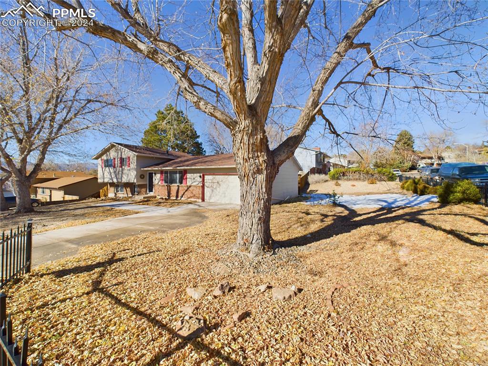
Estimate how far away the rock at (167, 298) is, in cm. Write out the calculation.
Edge pixels: (160, 302), (175, 293)
Physical size ≈ 23.9 cm
Apparent size = sqrt((175 - 160)^2 + (302 - 293)^2) = 17 px
Focal length ≈ 200 px
Distance from the camera = focal length * physical size / apparent size = 200 * 23.9 / 17 = 281.2 cm
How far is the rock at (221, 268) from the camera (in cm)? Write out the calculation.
Edge pixels: (212, 269), (230, 269)
Physical size ≈ 30.7 cm
Apparent size = 230 - 212 = 18 px
Distance from the camera = focal length * physical size / apparent size = 200 * 30.7 / 18 = 341.1 cm
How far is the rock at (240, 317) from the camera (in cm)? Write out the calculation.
Edge pixels: (233, 320), (247, 312)
Physical size ≈ 19.3 cm
Apparent size = sqrt((247 - 233)^2 + (320 - 312)^2) = 16 px
Distance from the camera = focal length * physical size / apparent size = 200 * 19.3 / 16 = 241.2 cm
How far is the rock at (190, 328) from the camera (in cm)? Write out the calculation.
Edge pixels: (175, 327), (206, 327)
Physical size ≈ 34.5 cm
Apparent size = 206 - 175 = 31 px
Distance from the camera = focal length * physical size / apparent size = 200 * 34.5 / 31 = 222.6 cm
